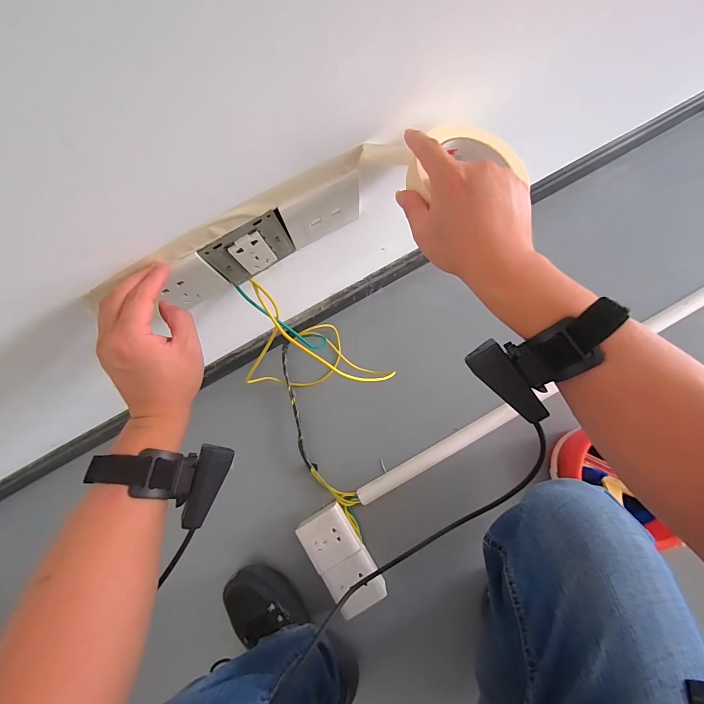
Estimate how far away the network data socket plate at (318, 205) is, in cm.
35.8
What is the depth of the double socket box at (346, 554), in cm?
60.5
